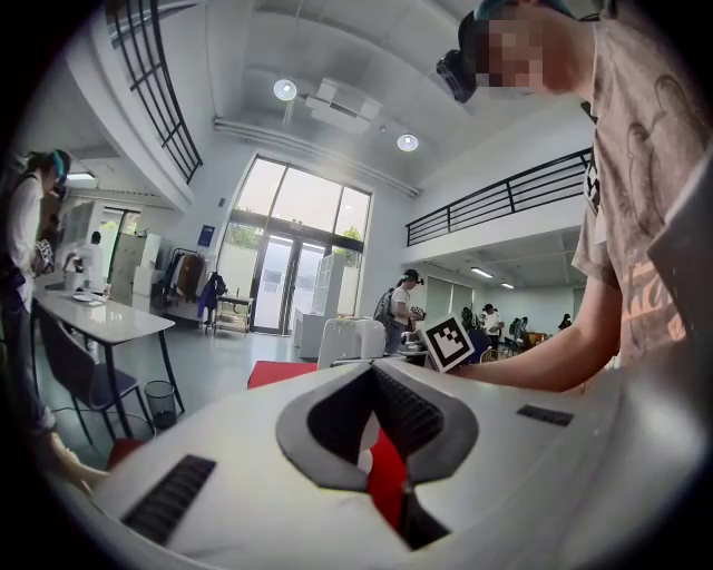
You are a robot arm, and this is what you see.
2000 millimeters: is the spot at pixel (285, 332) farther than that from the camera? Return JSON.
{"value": true}
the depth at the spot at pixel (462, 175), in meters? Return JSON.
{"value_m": 3.033}
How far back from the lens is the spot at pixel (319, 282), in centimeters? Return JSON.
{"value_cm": 310.5}
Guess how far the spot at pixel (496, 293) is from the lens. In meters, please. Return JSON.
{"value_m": 5.145}
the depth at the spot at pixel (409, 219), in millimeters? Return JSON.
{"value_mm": 4556}
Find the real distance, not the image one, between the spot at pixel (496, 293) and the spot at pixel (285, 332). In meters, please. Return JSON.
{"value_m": 6.675}
